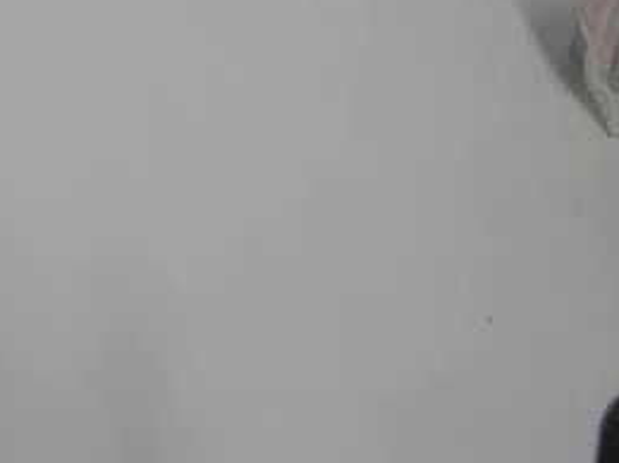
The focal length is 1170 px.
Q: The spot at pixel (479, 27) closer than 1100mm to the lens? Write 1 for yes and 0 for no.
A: 1
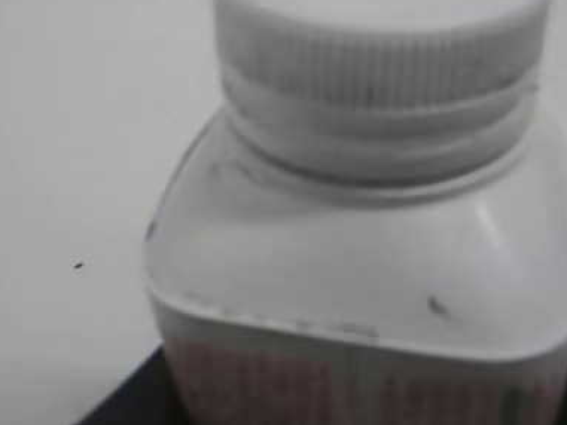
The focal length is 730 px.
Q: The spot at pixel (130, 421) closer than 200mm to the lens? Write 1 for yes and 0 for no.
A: 1
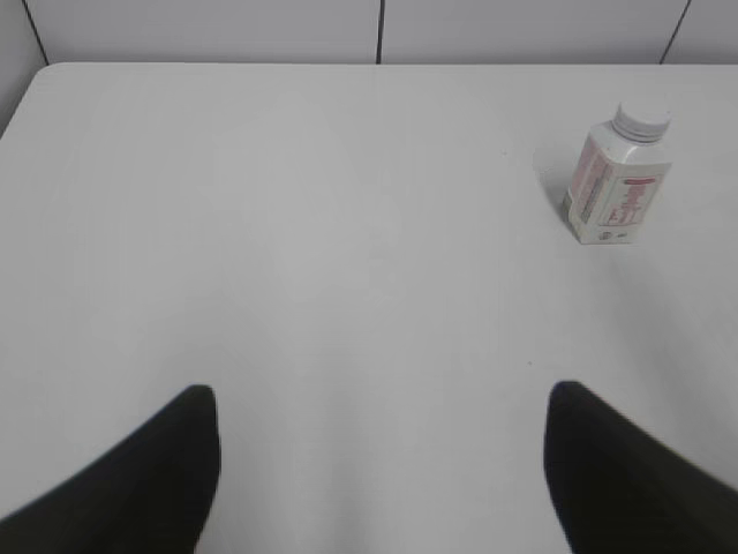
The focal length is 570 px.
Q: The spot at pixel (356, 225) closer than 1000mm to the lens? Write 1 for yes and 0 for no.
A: 1
